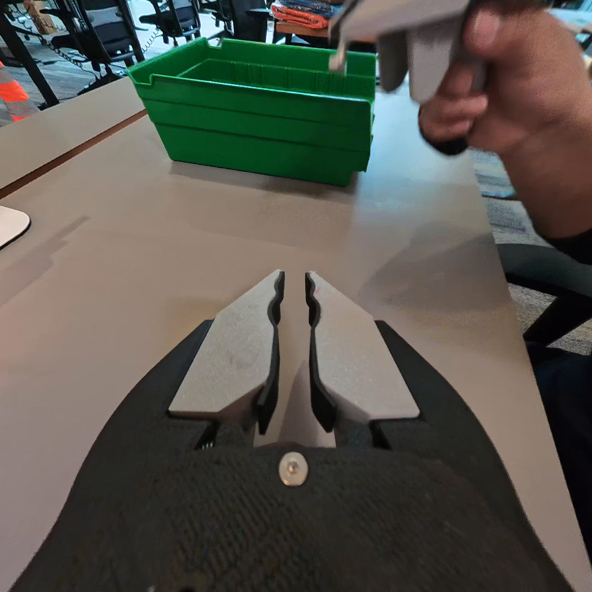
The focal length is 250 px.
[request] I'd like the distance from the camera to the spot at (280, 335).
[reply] 209 millimeters
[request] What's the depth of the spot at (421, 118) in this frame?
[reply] 211 millimeters
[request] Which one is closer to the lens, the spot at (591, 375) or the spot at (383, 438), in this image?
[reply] The spot at (383, 438)
